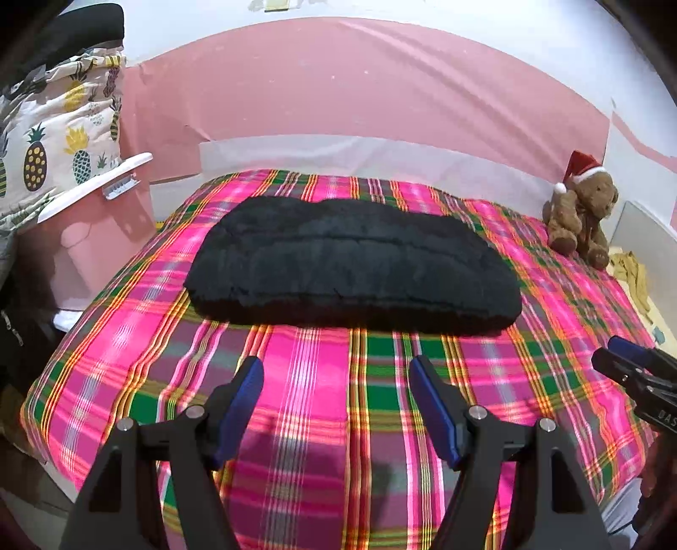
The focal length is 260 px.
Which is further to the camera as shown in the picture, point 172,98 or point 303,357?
point 172,98

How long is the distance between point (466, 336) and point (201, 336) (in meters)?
0.378

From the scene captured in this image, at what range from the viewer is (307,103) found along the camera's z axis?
69.2 centimetres

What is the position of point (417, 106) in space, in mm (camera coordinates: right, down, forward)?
(274, -601, 664)

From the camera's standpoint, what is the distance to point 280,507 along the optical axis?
16.5 centimetres

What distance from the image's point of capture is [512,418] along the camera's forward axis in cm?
24.2

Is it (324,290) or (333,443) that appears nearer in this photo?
(333,443)

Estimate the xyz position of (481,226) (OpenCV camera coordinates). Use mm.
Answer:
(448, -195, 685)

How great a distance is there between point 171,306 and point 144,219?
44.2cm

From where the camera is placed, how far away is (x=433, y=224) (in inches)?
16.42

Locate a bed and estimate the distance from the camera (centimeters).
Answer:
(127, 338), 27.8 centimeters

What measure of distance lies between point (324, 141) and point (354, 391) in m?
0.795

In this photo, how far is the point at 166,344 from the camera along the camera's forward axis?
0.286 m

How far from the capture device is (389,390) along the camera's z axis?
281mm

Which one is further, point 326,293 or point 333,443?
point 326,293

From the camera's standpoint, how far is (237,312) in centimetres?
31.6

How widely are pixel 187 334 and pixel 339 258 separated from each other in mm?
226

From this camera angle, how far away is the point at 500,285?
1.090 feet

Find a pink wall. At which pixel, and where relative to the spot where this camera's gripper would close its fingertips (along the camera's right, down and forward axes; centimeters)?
(360,85), offset (8.4, -69.3, 50.9)
